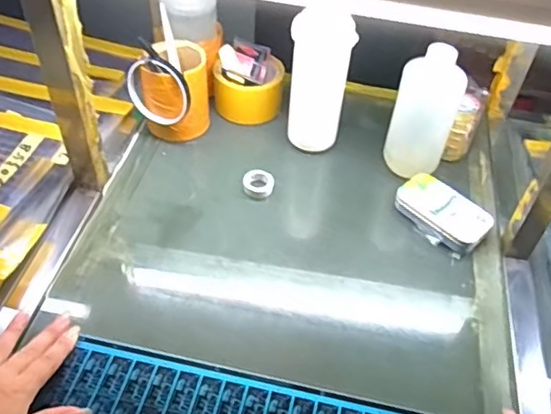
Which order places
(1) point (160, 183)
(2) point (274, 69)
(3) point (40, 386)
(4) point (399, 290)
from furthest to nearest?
(2) point (274, 69) > (1) point (160, 183) > (4) point (399, 290) > (3) point (40, 386)

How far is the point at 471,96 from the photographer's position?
668 mm

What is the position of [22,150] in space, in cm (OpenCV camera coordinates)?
(-29.8, -6.7, 67.1)

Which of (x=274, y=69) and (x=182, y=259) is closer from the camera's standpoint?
(x=182, y=259)

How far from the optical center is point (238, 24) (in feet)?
2.453

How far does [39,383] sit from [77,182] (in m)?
0.253

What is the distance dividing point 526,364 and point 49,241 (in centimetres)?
52.2

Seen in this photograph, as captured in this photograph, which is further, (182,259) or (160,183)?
(160,183)

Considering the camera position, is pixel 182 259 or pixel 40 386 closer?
pixel 40 386

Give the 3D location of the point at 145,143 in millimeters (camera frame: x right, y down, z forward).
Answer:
(-166, -81, 724)

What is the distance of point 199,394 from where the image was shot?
50.4cm

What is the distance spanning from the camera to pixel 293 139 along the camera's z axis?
2.376 ft

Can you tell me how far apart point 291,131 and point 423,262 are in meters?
0.238

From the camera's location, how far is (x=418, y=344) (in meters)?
0.547

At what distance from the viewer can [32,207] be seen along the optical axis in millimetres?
611

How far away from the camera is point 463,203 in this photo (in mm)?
655

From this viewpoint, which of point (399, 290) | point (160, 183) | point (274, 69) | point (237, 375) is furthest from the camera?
point (274, 69)

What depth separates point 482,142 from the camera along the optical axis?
30.55 inches

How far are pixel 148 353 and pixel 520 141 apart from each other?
568 millimetres

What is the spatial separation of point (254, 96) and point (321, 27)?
0.467 ft

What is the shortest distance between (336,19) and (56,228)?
15.53 inches

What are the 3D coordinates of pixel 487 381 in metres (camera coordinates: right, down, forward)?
(0.205, 0.169, 0.530)

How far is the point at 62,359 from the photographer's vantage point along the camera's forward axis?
1.661 ft
